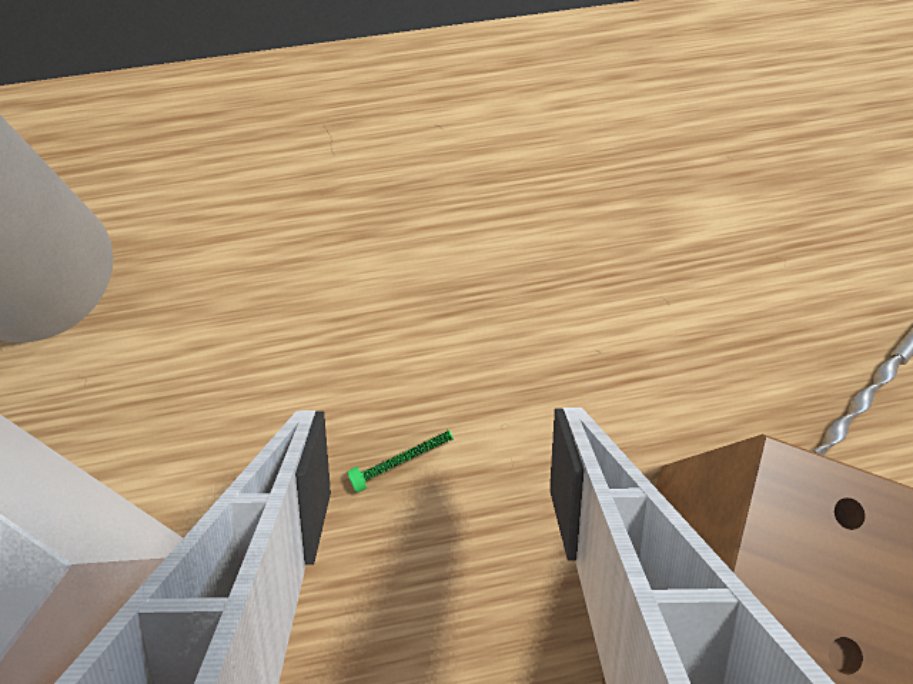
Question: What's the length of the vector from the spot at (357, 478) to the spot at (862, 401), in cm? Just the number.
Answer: 12.6

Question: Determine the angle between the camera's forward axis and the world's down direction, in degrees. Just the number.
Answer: 16

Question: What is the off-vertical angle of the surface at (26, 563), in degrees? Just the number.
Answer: 90

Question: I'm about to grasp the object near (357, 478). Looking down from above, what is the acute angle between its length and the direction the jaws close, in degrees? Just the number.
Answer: 25

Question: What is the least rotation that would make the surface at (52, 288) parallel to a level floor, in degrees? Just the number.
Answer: 89

